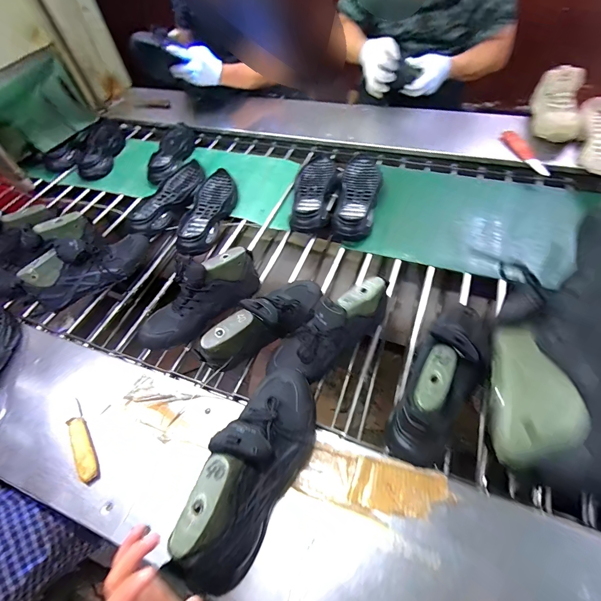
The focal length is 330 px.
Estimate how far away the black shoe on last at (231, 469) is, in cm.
43.3
